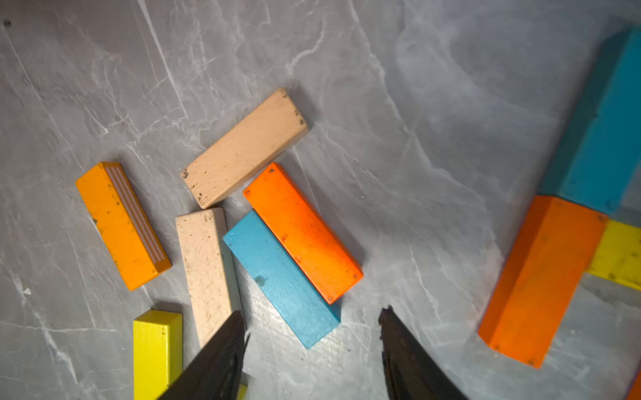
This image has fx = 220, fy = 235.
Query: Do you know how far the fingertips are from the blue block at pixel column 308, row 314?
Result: 5.7 cm
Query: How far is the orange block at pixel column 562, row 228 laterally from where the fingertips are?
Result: right 13.8 cm
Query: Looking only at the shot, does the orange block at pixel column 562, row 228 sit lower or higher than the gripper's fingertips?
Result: higher
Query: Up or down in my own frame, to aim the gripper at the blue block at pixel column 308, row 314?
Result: down
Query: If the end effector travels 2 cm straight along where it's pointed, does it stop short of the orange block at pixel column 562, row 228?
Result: yes
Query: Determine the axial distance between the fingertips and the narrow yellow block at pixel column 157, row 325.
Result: 4.3 cm
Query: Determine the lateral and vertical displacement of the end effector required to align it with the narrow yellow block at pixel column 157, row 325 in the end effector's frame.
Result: left 11.5 cm; down 6.4 cm
